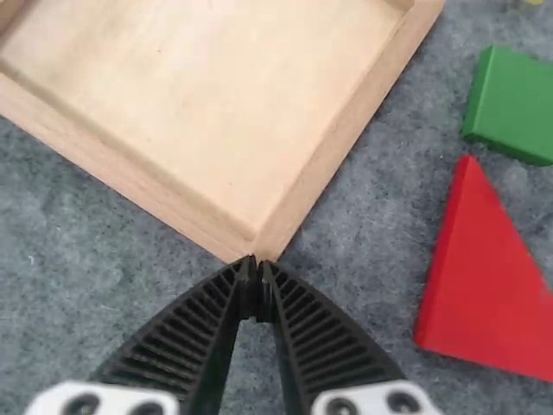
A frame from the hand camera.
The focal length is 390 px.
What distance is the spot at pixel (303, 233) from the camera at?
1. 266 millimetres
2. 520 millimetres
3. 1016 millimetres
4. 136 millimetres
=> 4
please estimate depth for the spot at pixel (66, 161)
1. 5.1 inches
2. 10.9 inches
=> 1
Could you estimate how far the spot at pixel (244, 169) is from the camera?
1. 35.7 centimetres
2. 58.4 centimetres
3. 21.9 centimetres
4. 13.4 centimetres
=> 4
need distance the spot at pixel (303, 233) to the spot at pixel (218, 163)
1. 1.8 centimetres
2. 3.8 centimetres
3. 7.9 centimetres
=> 2
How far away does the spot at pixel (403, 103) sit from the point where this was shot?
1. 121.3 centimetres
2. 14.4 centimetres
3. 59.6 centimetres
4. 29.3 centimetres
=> 2
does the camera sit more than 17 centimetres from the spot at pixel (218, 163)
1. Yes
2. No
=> 2
